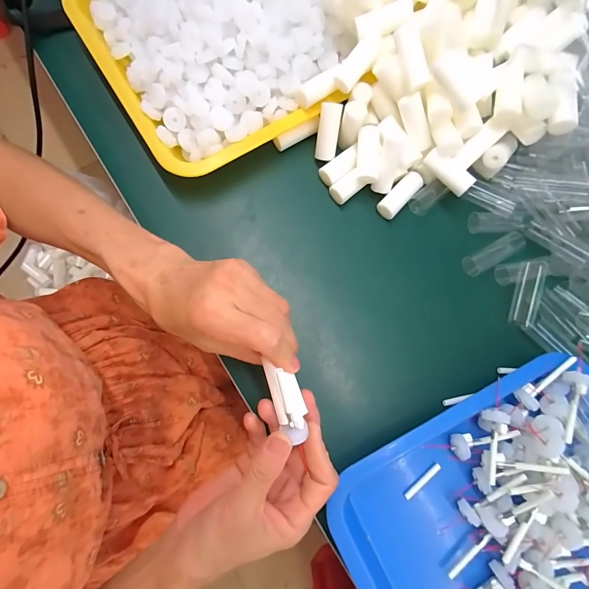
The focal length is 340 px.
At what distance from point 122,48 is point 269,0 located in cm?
15.6

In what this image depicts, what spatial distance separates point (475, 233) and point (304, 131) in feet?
0.663

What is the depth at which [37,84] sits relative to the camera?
38.2cm

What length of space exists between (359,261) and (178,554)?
27.7 cm

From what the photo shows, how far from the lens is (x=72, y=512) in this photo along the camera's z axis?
230 mm

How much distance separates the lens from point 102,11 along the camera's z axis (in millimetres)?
349

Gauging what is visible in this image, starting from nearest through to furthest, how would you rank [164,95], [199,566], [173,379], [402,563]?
[199,566] < [402,563] < [164,95] < [173,379]

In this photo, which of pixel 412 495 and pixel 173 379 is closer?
pixel 412 495

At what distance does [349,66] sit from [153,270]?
0.848 feet

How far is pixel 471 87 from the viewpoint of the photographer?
0.958ft

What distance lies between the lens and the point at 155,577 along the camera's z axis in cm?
23.0

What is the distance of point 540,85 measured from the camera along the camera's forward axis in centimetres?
29.9

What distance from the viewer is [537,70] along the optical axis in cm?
29.6

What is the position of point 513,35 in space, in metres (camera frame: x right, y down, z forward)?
(0.214, -0.254, 0.331)

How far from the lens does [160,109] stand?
0.323 m

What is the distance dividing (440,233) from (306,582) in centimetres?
103.1

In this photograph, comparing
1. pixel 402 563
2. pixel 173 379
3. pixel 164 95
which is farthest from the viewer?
pixel 173 379

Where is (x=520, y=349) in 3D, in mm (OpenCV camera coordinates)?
(217, 53, 324)

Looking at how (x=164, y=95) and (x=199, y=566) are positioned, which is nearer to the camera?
(x=199, y=566)

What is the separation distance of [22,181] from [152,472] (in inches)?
12.82

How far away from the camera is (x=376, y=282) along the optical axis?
13.38 inches

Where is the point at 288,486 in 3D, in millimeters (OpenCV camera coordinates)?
(-5, 141, 247)

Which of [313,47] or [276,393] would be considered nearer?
[276,393]
